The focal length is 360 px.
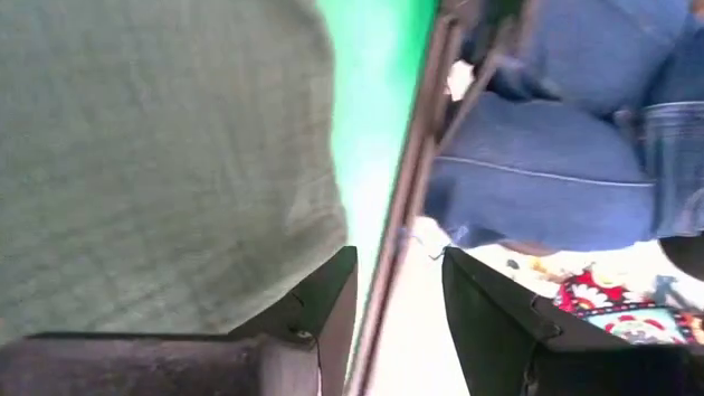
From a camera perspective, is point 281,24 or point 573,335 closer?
point 573,335

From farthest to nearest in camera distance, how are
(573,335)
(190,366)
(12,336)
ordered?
(12,336), (573,335), (190,366)

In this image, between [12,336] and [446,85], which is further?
[446,85]

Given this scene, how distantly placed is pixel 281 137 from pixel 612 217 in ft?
1.735

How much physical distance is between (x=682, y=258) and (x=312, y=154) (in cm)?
74.1

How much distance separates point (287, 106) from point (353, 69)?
0.037m

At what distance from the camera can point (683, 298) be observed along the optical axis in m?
1.348

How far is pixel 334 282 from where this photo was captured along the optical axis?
80 millimetres

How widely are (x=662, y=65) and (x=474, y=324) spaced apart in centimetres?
61.4

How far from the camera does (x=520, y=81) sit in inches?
18.76

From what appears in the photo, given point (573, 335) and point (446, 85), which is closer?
point (573, 335)

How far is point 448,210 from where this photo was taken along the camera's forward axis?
0.488 m

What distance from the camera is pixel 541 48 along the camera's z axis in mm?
447

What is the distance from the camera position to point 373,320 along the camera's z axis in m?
0.186

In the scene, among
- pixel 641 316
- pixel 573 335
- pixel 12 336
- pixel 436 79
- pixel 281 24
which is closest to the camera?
pixel 573 335

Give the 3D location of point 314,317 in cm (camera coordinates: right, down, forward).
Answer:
(-0.7, 2.1, 6.4)

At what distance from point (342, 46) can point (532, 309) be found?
12.1 centimetres

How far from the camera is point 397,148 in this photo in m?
0.174

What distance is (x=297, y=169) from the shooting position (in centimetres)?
13.9

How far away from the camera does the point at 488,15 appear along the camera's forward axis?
16.2 centimetres

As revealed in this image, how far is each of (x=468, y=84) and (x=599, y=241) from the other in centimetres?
47.1

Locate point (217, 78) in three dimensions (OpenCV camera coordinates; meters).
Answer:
(-0.043, -0.038, 0.117)

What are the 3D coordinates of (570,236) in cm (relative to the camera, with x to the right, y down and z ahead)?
(31.1, 5.5, 50.7)
